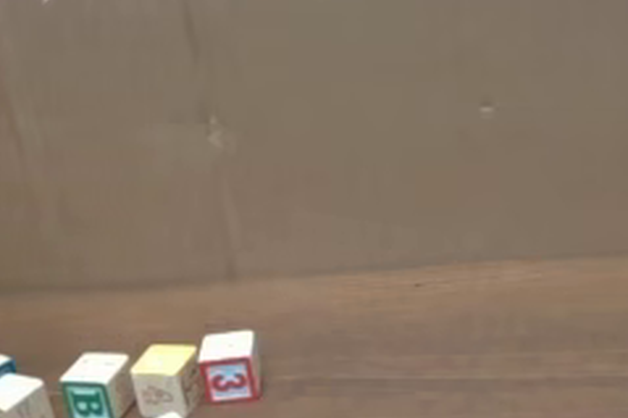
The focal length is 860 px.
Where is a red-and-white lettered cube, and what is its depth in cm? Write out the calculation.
Pixel: (229, 358)
Edge pixels: (231, 332), (231, 400)
Size in the image = 400 - 332 = 68 px
True size ≈ 3.9 cm
Depth = focal length × true size / size in the image = 860 × 3.9 / 68 = 49.3 cm
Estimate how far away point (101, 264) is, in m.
0.666
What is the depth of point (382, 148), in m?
0.596
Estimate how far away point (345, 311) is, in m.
0.579
